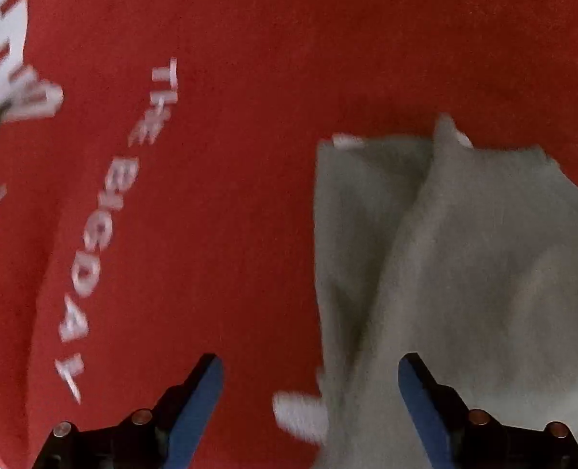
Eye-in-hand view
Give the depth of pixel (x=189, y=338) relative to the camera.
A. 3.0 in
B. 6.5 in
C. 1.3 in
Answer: B.
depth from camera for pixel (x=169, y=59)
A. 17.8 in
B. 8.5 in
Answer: B.
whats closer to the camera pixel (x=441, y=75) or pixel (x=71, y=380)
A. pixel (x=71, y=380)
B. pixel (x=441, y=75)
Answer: A.
